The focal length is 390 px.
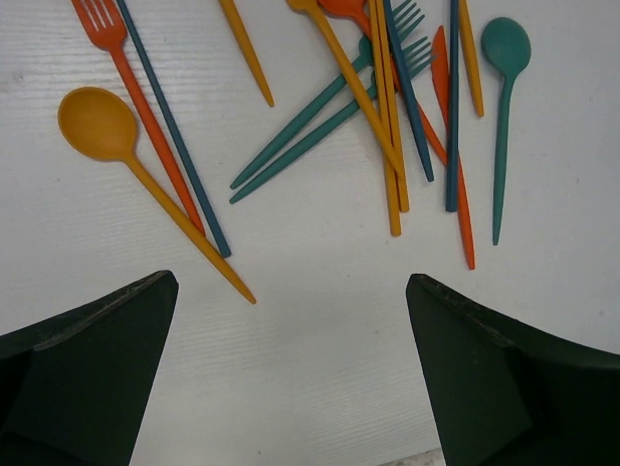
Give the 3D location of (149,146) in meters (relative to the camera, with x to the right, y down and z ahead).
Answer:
(-0.105, -0.056, 0.254)

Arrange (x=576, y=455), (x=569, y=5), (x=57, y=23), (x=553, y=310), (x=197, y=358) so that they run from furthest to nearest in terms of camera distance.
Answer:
(x=553, y=310) > (x=569, y=5) > (x=197, y=358) > (x=57, y=23) > (x=576, y=455)

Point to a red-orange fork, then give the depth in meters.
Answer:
(109, 28), 0.235 meters

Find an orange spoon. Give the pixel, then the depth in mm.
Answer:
[98, 124], 236 mm

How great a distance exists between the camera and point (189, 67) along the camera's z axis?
0.830 feet

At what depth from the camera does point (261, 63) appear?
0.863ft

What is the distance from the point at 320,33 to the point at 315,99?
4.5 cm

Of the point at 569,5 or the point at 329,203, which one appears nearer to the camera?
the point at 329,203

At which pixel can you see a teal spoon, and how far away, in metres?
(506, 48), 0.297 metres

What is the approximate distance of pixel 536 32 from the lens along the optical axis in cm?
30.9

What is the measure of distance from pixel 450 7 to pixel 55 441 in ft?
1.100

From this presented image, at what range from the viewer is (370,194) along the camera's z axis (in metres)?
0.296

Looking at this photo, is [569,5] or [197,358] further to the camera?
[569,5]

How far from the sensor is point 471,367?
9.3cm

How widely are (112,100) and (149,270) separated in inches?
4.35

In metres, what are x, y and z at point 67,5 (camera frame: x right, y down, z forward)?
(-0.145, -0.136, 0.232)

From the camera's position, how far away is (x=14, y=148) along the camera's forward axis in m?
0.236

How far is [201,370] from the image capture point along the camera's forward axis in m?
0.285

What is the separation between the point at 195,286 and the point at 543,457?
0.238 meters

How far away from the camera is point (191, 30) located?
0.250m
